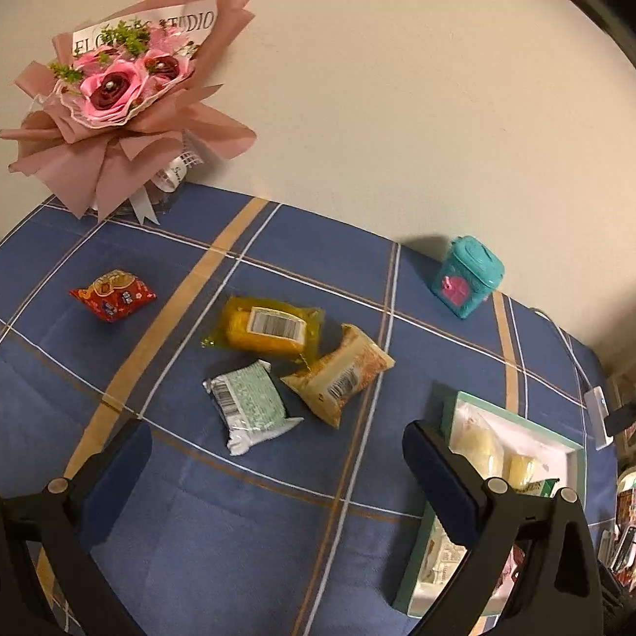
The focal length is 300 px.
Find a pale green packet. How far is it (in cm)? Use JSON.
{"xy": [249, 404], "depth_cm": 24.4}
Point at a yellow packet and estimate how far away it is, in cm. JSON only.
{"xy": [266, 327], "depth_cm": 26.3}
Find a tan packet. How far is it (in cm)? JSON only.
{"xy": [340, 374], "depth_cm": 25.6}
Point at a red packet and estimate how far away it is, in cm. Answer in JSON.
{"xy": [112, 295], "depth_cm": 27.4}
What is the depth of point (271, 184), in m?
0.436
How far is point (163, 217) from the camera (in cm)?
40.5
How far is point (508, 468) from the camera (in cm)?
24.5
